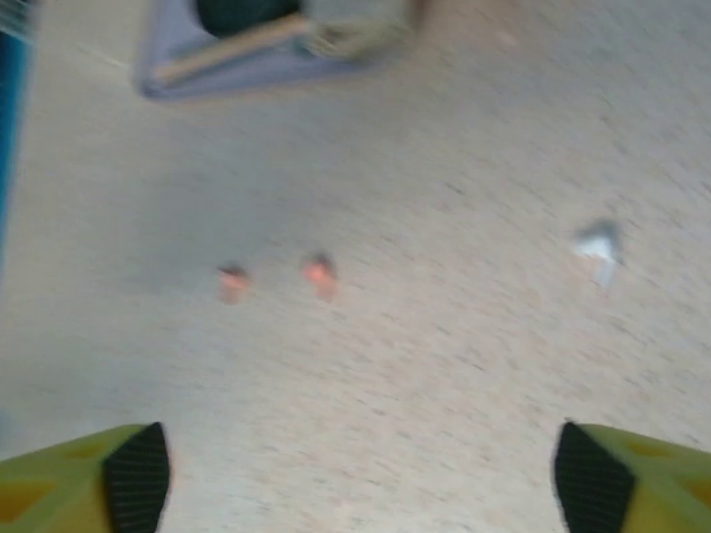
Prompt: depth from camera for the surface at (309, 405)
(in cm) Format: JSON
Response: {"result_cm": 38.8}

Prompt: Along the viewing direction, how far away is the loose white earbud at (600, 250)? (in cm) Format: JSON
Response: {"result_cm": 30.2}

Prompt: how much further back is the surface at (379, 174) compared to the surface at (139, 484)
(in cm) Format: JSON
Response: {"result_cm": 30.0}

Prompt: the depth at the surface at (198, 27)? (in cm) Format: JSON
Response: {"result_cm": 50.9}

